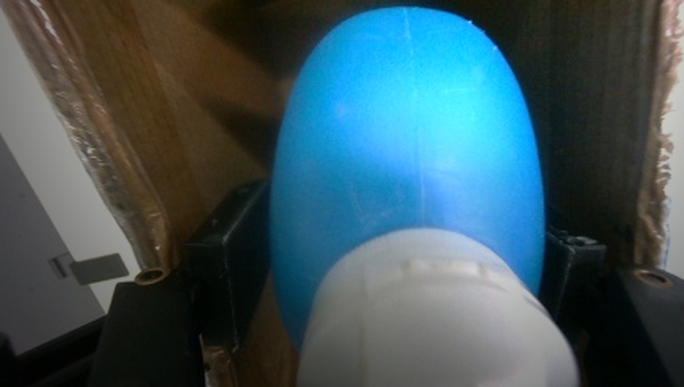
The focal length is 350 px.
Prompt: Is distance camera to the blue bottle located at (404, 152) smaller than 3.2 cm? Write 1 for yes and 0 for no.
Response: 0

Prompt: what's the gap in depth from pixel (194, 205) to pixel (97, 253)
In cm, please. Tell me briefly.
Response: Roughly 20.5 cm farther from the camera.

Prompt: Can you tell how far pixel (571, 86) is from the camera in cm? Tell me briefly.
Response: It's about 7.6 cm away.

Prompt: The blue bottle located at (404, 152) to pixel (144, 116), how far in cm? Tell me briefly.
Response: I'd say 5.4 cm.

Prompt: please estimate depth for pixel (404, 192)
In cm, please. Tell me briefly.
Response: About 7.0 cm.

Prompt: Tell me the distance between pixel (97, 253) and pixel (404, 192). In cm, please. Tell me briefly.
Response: About 30.2 cm, straight-line.

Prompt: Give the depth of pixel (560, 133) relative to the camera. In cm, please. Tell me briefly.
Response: Around 7.6 cm.

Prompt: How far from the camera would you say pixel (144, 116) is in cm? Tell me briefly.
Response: Around 7.2 cm.

